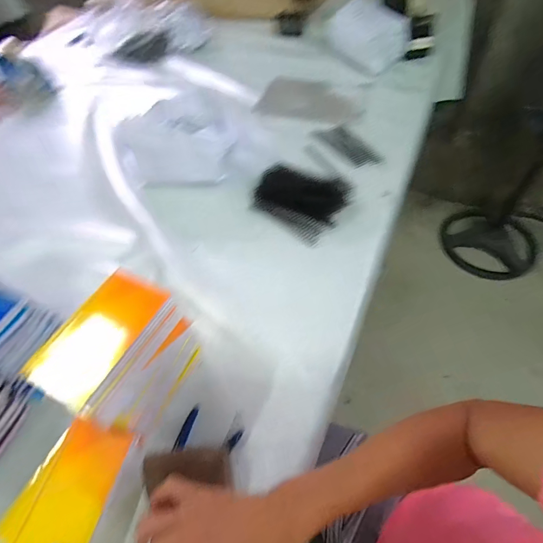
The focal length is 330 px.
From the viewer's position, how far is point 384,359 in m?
1.491

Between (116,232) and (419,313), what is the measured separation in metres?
1.476

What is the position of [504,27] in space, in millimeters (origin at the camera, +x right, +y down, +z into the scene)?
(914, -952, 1304)

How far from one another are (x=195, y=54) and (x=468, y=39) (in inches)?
41.12

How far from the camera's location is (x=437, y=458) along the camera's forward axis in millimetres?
302

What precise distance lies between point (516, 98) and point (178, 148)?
1.448 metres

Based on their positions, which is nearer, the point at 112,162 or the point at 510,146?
the point at 112,162

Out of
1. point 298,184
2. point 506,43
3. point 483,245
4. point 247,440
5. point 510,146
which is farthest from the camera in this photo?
point 483,245

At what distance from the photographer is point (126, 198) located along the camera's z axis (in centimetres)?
69.3

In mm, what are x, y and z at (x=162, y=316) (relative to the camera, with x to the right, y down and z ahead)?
(-115, 49, 356)

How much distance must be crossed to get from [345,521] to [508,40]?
173.4 centimetres

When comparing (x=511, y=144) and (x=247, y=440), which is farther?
(x=511, y=144)

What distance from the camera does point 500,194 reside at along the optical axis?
156.2cm

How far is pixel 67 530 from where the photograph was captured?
0.346 meters

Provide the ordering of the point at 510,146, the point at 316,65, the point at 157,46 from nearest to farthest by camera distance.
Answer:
1. the point at 316,65
2. the point at 157,46
3. the point at 510,146

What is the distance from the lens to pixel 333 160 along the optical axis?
0.699 metres

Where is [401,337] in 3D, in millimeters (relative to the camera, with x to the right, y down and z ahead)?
(670, 339, 1684)

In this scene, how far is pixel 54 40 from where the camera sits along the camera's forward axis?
1368mm

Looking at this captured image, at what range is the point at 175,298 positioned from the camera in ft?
1.714

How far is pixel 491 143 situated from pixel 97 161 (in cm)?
162.4

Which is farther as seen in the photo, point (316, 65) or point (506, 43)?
point (506, 43)

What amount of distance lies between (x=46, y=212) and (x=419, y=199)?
65.23 inches

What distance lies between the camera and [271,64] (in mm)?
960
